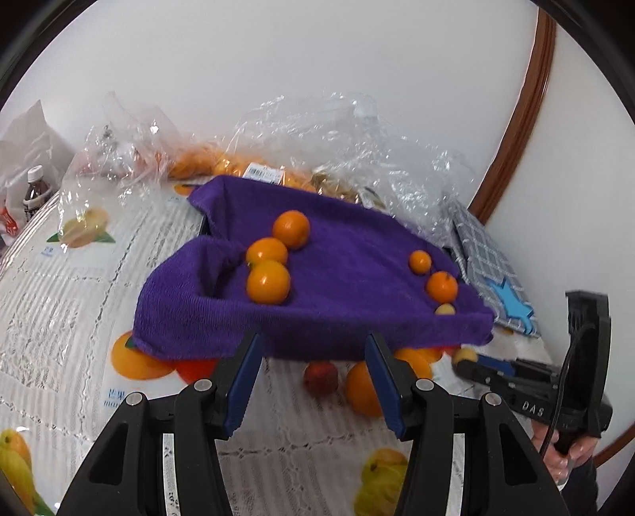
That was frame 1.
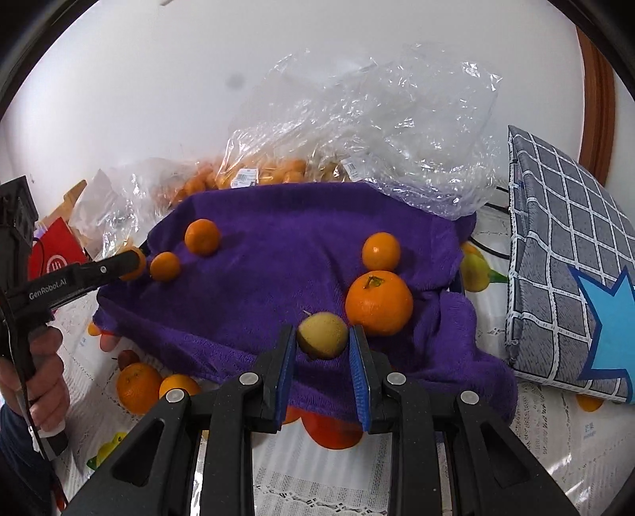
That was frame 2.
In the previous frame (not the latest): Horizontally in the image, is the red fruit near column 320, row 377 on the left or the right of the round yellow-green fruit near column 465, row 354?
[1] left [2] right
1
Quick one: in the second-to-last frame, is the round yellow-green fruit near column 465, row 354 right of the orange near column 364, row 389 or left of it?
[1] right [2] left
1
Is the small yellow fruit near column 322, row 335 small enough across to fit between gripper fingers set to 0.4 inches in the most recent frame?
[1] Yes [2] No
2
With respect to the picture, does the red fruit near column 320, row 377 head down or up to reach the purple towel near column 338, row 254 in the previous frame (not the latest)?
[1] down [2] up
2
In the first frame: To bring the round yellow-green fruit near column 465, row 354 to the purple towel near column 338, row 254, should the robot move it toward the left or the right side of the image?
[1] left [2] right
1
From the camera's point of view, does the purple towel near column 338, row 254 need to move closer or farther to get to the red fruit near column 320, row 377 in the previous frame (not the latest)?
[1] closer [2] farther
1
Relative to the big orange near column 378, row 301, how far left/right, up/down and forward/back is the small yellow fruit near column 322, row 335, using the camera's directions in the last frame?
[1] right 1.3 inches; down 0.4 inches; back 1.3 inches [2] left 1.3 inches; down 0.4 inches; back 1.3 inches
2
